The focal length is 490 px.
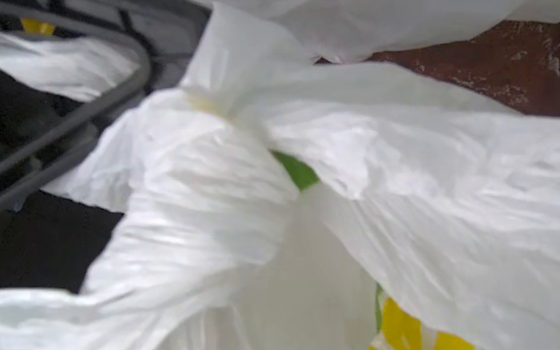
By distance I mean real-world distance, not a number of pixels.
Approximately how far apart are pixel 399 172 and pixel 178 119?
46mm

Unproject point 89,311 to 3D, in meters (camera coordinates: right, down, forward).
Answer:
(-0.038, 0.026, 0.103)

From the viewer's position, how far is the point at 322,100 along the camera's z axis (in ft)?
0.349

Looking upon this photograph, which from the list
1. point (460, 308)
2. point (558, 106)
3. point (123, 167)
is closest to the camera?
point (460, 308)

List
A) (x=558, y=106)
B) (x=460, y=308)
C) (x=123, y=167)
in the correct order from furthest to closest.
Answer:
(x=558, y=106) > (x=123, y=167) > (x=460, y=308)

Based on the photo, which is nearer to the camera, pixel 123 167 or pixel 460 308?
pixel 460 308

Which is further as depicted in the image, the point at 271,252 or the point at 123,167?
the point at 123,167

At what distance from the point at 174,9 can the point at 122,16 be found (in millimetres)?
11

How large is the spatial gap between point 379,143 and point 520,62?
266 millimetres

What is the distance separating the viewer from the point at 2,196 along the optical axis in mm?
126

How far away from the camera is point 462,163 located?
94 millimetres

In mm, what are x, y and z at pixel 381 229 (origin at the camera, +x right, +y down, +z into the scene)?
(22, 11, 104)

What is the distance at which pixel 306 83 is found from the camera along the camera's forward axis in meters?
0.113

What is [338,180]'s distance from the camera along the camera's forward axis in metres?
0.103

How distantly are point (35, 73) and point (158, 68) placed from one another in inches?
1.02

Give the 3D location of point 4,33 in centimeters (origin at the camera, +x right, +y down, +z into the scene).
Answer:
(-5.6, -2.6, 11.8)

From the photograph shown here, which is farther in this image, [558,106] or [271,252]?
[558,106]

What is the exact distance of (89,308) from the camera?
10.3cm

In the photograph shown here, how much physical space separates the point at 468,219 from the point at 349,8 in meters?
0.252

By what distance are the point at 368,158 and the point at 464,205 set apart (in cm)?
2.1

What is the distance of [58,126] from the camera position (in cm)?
12.1

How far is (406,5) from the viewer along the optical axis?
11.94 inches

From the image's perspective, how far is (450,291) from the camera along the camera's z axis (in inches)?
3.90
